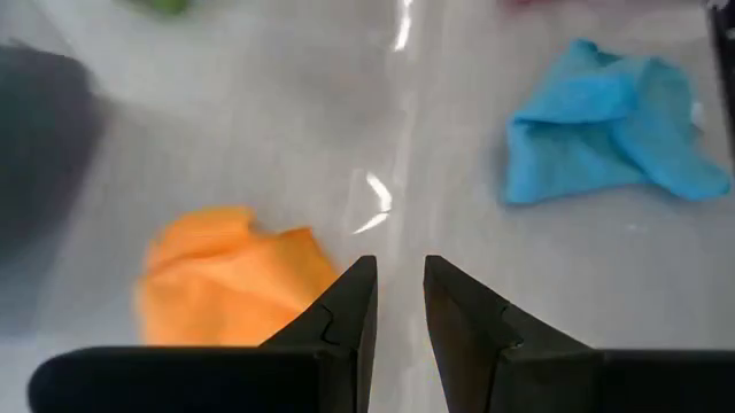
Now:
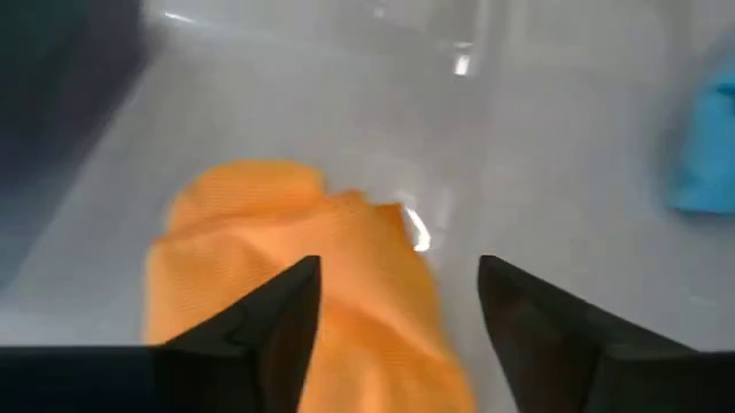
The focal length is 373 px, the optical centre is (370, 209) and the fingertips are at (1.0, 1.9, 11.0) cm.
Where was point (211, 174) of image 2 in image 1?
[172, 222]
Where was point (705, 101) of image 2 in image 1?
[510, 129]
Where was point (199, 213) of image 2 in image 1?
[167, 255]
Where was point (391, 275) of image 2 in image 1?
[312, 287]
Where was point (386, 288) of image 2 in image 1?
[307, 295]
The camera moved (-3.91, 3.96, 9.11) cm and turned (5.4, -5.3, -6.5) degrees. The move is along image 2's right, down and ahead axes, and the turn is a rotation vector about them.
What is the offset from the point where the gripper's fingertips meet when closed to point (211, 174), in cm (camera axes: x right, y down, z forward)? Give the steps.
Match in image 1: (172, 222)
Lens distortion: small
Corrected for the turn = (172, 222) rotated by (-5.4, 5.3, 6.5) degrees = (211, 236)
Disparity in y = 236 − 174 = 62 px
Pixels from centre = 236 − 209 = 27 px
Depth = (focal length × move down − pixels from centre × move ahead) ÷ disparity = (373 × 3.96 − 27 × 9.11) ÷ 62 = (1477.08 − 245.97) ÷ 62 = 1231.11 ÷ 62 = 19.9 cm
Right of the camera = (x − centre x) × depth ÷ focal length = (211 − 370) × 19.9 ÷ 373 = -8.5 cm
Down from the camera = (y − centre y) × depth ÷ focal length = (174 − 209) × 19.9 ÷ 373 = -1.9 cm
From the fingertips = (right, down, depth) − fingertips = (-8.5, -1.9, 19.9) − (1.0, 1.9, 11.0) = (-9.5, -3.8, 8.9) cm
Between the fingers? no
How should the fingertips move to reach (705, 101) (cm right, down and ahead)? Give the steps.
Match in image 1: (510, 129)
Lens distortion: small
Corrected for the turn = (510, 129) rotated by (-5.4, 5.3, 6.5) degrees = (555, 181)
Disparity in x = 555 − 705 = -150 px
Pixels from centre = 555 − 370 = 185 px
Depth = (focal length × move right − pixels from centre × move ahead) ÷ disparity = (373 × (-3.91) − 185 × 9.11) ÷ (-150) = (-1458.43 − 1685.35) ÷ (-150) = -3143.78 ÷ (-150) = 21.0 cm
Right of the camera ≈ 19.2 cm
Down from the camera ≈ -6.2 cm
From the fingertips = (right, down, depth) − fingertips = (19.2, -6.2, 21.0) − (1.0, 1.9, 11.0) = (18.2, -8.1, 10.0) cm
Between the fingers? no
